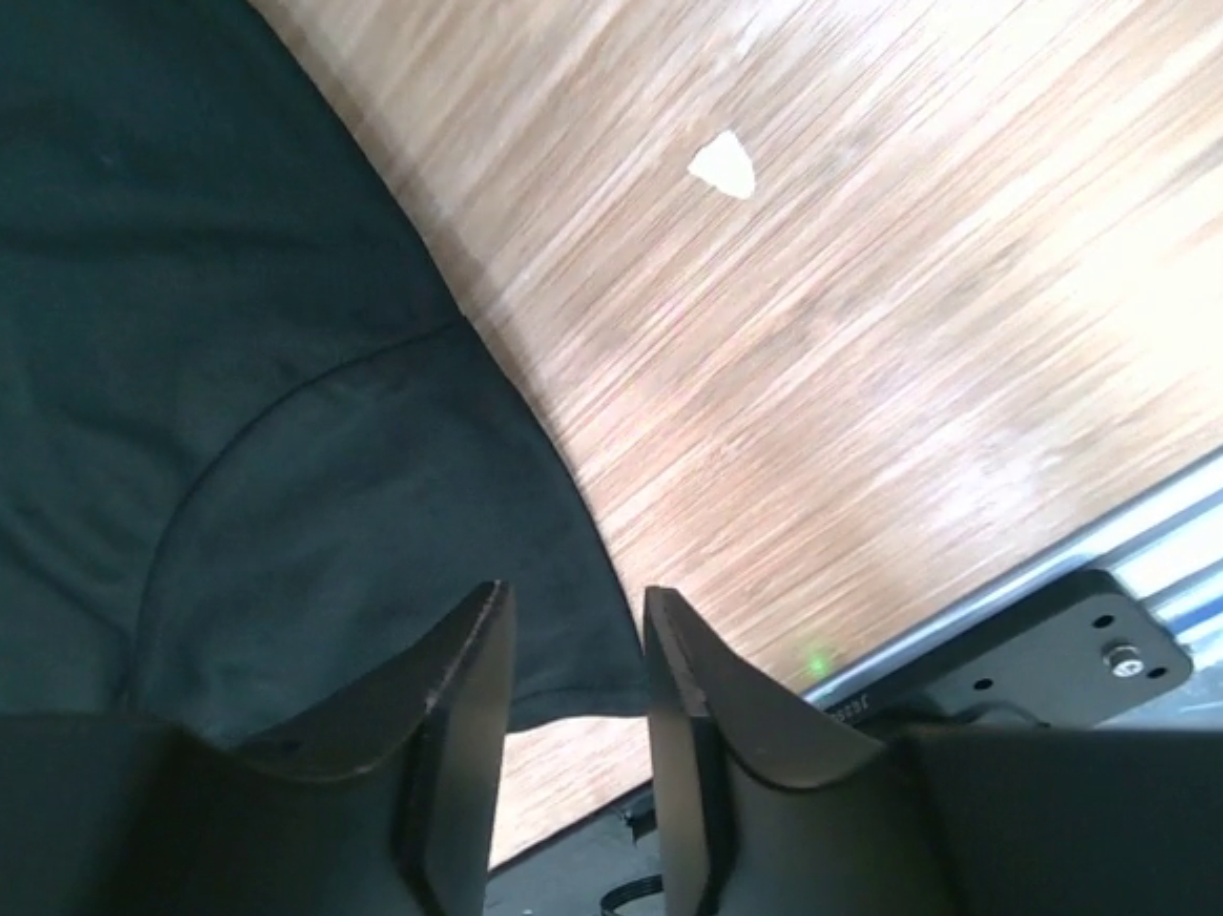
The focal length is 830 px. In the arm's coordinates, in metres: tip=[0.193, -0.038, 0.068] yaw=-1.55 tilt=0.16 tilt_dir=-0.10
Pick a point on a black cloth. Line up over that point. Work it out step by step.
Black cloth: pixel (221, 442)
Spot straight below the gripper: (571, 408)
Offset right in the image ≈ -0.083 m
Offset up in the image ≈ -0.006 m
Image right, in the arm's axes = (cos(yaw), sin(yaw)) = (cos(-1.55), sin(-1.55)) = (0.021, -1.000)
Image up, in the arm's axes = (-sin(yaw), cos(yaw)) = (1.000, 0.021)
Move = offset right × image right + offset up × image up = -0.083 × (0.021, -1.000) + (-0.006) × (1.000, 0.021) = (-0.008, 0.083) m
Target = tip + move = (0.193, -0.038) + (-0.008, 0.083) = (0.185, 0.045) m
Distance to move = √((-0.008)² + 0.083²) = 0.083 m
Lined up already (within 0.02 m)? 0.083 ≥ 0.02, so no
